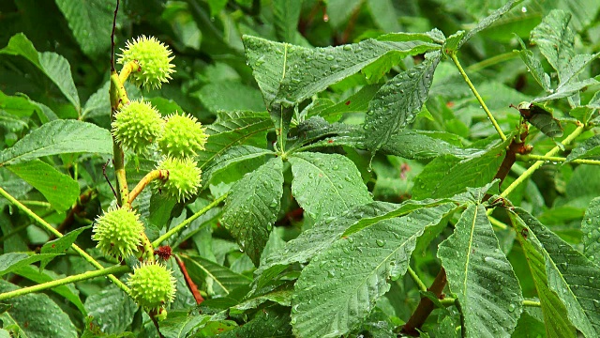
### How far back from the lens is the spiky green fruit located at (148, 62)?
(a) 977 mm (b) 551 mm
a

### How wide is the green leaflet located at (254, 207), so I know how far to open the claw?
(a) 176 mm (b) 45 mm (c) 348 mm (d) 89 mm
b

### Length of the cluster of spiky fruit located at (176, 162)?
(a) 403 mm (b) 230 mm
b

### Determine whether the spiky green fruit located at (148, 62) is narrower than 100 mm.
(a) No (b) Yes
b

